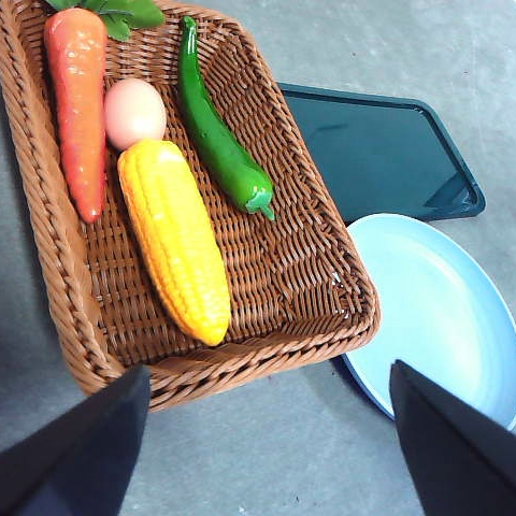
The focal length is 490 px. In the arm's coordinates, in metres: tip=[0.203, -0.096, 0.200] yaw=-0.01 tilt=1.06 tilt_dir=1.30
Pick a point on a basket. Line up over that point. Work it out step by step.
Basket: at (342, 304)
Going straight down, the gripper lands at: (129, 510)
Offset right in the image: about 0.114 m
Offset up in the image: about 0.125 m
Image right, in the arm's axes = (cos(yaw), sin(yaw)) = (cos(-0.01), sin(-0.01)) = (1.000, -0.010)
Image up, in the arm's axes = (-sin(yaw), cos(yaw)) = (0.010, 1.000)
Move = offset right * image right + offset up * image up = 0.114 * (1.000, -0.010) + 0.125 * (0.010, 1.000) = (0.115, 0.124) m
Goal = tip + move = (0.203, -0.096) + (0.115, 0.124) = (0.318, 0.028) m
Length of the move = sqrt(0.115^2 + 0.124^2) = 0.169 m
Lined up already (within 0.02 m)? 0.169 >= 0.02, so no
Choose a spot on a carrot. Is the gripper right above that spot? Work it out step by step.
Carrot: at (80, 101)
Going straight down, the gripper lands at: (129, 510)
Offset right in the image: about -0.081 m
Offset up in the image: about 0.218 m
Image right, in the arm's axes = (cos(yaw), sin(yaw)) = (cos(-0.01), sin(-0.01)) = (1.000, -0.010)
Image up, in the arm's axes = (-sin(yaw), cos(yaw)) = (0.010, 1.000)
Move = offset right * image right + offset up * image up = -0.081 * (1.000, -0.010) + 0.218 * (0.010, 1.000) = (-0.079, 0.219) m
Goal = tip + move = (0.203, -0.096) + (-0.079, 0.219) = (0.124, 0.123) m
Length of the move = sqrt((-0.079)^2 + 0.219^2) = 0.233 m
Lined up (within 0.02 m)? 0.233 >= 0.02, so no
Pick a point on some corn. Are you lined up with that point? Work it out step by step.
Corn: at (176, 242)
Going straight down, the gripper lands at: (129, 510)
Offset right in the image: about -0.007 m, after correcting for the viewing angle (in raw pixels, the point is right of the landing spot)
Offset up in the image: about 0.129 m
Image right, in the arm's axes = (cos(yaw), sin(yaw)) = (cos(-0.01), sin(-0.01)) = (1.000, -0.010)
Image up, in the arm's axes = (-sin(yaw), cos(yaw)) = (0.010, 1.000)
Move = offset right * image right + offset up * image up = -0.007 * (1.000, -0.010) + 0.129 * (0.010, 1.000) = (-0.006, 0.129) m
Goal = tip + move = (0.203, -0.096) + (-0.006, 0.129) = (0.197, 0.033) m
Length of the move = sqrt((-0.006)^2 + 0.129^2) = 0.129 m
Lined up (within 0.02 m)? 0.129 >= 0.02, so no
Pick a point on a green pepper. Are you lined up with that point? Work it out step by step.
Green pepper: at (220, 141)
Going straight down, the gripper lands at: (129, 510)
Offset right in the image: about 0.017 m
Offset up in the image: about 0.243 m
Image right, in the arm's axes = (cos(yaw), sin(yaw)) = (cos(-0.01), sin(-0.01)) = (1.000, -0.010)
Image up, in the arm's axes = (-sin(yaw), cos(yaw)) = (0.010, 1.000)
Move = offset right * image right + offset up * image up = 0.017 * (1.000, -0.010) + 0.243 * (0.010, 1.000) = (0.019, 0.243) m
Goal = tip + move = (0.203, -0.096) + (0.019, 0.243) = (0.222, 0.147) m
Length of the move = sqrt(0.019^2 + 0.243^2) = 0.244 m
Lined up (within 0.02 m)? 0.244 >= 0.02, so no
